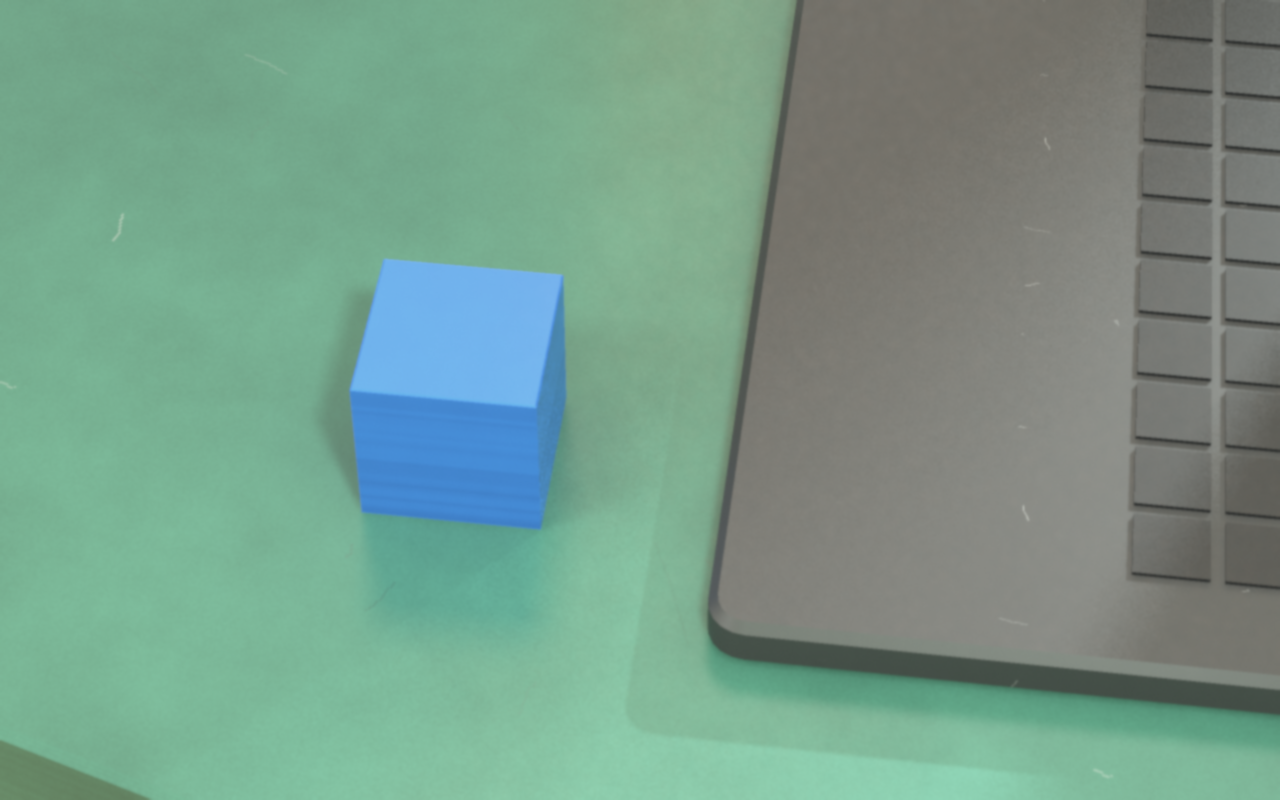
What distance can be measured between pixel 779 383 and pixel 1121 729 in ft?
0.354

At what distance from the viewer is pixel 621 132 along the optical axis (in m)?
0.741

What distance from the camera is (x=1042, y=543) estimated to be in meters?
0.637

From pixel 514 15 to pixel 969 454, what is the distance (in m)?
0.188

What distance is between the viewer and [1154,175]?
711 mm

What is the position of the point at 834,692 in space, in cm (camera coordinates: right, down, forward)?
(3.9, 5.9, 62.5)

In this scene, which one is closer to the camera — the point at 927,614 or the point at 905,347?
the point at 927,614

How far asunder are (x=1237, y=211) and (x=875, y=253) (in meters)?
0.084

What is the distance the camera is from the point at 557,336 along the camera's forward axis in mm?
652

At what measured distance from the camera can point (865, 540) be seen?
2.090 feet

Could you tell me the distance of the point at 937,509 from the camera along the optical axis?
2.109ft

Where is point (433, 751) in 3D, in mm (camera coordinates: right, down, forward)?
(-41, 70, 615)

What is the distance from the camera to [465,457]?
0.640 metres

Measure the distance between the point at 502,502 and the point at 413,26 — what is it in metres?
0.167

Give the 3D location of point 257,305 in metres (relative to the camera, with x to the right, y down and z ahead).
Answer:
(-0.087, -0.022, 0.700)

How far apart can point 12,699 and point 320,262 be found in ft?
0.450

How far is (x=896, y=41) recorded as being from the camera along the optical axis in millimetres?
745

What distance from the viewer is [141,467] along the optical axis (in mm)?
667

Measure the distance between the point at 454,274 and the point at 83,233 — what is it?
11.1 centimetres

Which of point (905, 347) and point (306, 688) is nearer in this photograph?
point (306, 688)
